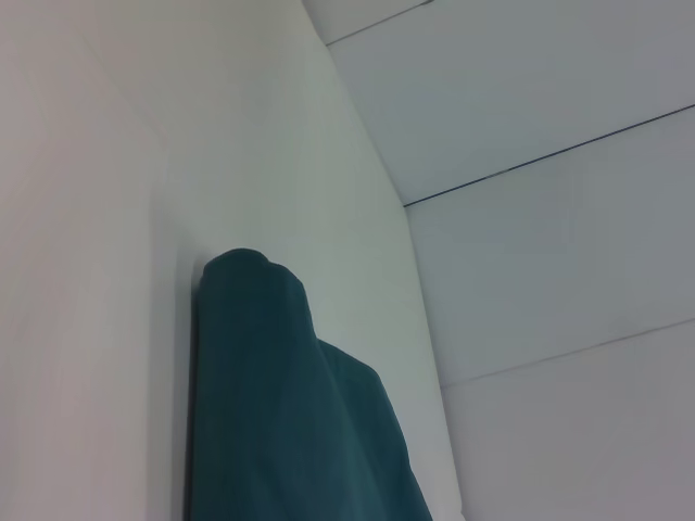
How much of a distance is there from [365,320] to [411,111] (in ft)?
1.528

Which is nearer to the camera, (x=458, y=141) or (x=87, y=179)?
(x=87, y=179)

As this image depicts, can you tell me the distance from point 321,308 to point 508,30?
588mm

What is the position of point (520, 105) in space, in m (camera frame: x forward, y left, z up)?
(1.041, -0.282, 0.248)

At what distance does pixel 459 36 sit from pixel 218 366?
754 mm

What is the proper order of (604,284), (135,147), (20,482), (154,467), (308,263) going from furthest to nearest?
(604,284) → (308,263) → (135,147) → (154,467) → (20,482)

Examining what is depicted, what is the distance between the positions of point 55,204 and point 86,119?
0.059m

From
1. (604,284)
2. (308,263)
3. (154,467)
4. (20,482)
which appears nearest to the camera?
(20,482)

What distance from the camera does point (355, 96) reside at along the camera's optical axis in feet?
3.287

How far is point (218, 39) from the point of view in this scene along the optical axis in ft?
1.703

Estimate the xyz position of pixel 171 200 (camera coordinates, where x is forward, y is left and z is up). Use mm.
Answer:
(362, 92, 35)

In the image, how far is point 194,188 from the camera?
15.57 inches

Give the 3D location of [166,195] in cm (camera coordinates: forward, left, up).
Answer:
(35.8, 9.4, 3.7)

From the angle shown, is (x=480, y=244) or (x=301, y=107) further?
(x=480, y=244)

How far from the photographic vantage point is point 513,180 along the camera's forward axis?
3.733 ft

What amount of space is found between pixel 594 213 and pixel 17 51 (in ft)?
3.082

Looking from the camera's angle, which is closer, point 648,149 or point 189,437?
point 189,437

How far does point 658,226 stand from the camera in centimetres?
99.8

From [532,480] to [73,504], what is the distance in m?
0.749

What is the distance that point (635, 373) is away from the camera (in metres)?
0.897

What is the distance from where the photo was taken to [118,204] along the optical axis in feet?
1.024

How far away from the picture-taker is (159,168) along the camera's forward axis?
0.361 meters

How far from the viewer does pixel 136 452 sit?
26.8 centimetres
